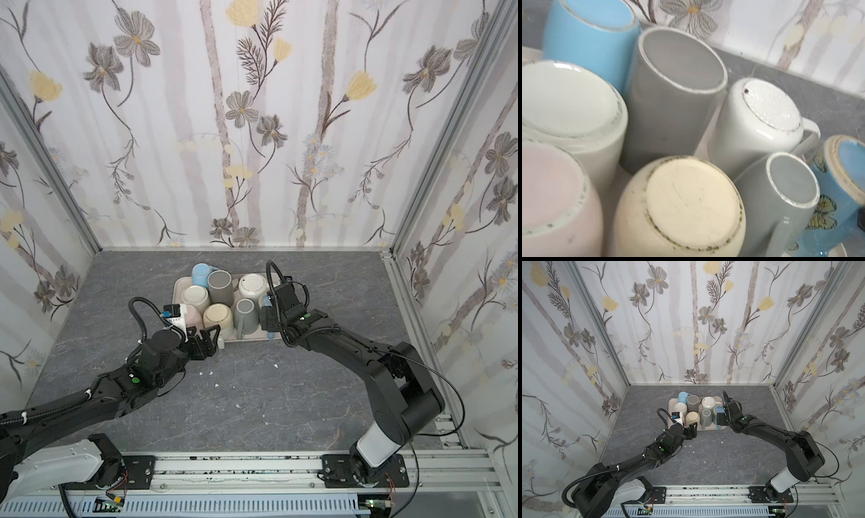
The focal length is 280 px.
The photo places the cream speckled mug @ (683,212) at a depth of 17.7 cm.
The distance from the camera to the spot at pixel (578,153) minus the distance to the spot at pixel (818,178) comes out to -3.7 cm.
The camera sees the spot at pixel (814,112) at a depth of 51.1 cm.
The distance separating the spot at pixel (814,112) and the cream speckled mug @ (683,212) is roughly 41.6 cm.
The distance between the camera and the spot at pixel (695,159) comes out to 20.6 cm.
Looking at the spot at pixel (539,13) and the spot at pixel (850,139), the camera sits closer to the spot at pixel (850,139).
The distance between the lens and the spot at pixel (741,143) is 28.7 cm.
